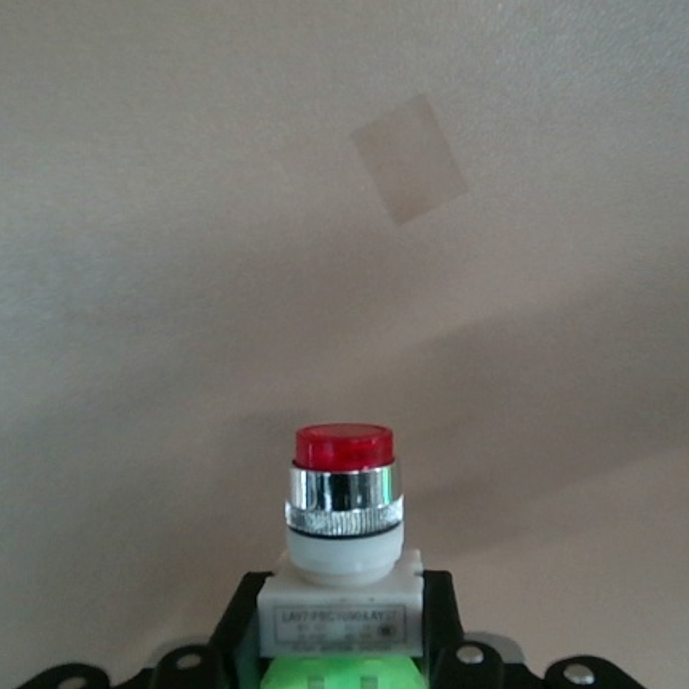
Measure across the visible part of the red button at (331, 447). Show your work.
True size ≈ 2.3 cm
Opposite edges: (297, 447), (393, 447)
Apparent size = 393 - 297 = 96 px
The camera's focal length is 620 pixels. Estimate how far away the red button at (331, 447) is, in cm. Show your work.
Depth = focal length · true size / apparent size = 620 · 2.3 / 96 = 14.9 cm
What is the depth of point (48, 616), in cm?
22.8
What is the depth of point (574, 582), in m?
0.227
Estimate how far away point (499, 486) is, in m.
0.214
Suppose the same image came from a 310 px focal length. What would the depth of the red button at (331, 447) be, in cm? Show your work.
Depth = focal length · true size / apparent size = 310 · 2.3 / 96 = 7.4 cm
